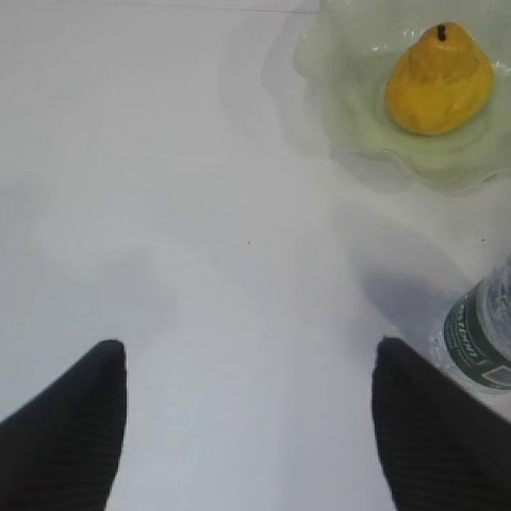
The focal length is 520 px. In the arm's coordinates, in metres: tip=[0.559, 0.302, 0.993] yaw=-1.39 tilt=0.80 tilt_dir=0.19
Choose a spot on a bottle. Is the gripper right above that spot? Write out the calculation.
Bottle: at (510, 335)
Going straight down, the gripper lands at: (246, 442)
Error right in the picture ≈ 0.121 m
Error up in the picture ≈ 0.041 m
Picture right, in the arm's axes = (cos(yaw), sin(yaw)) = (cos(-1.39), sin(-1.39)) = (0.180, -0.984)
Picture up, in the arm's axes = (-sin(yaw), cos(yaw)) = (0.984, 0.180)
Move = error right × picture right + error up × picture up = 0.121 × (0.180, -0.984) + 0.041 × (0.984, 0.180) = (0.062, -0.112) m
New position = tip + move = (0.559, 0.302) + (0.062, -0.112) = (0.621, 0.190) m
Distance to move = √(0.062² + (-0.112)²) = 0.128 m
Lined up (within 0.02 m)? 0.128 ≥ 0.02, so no
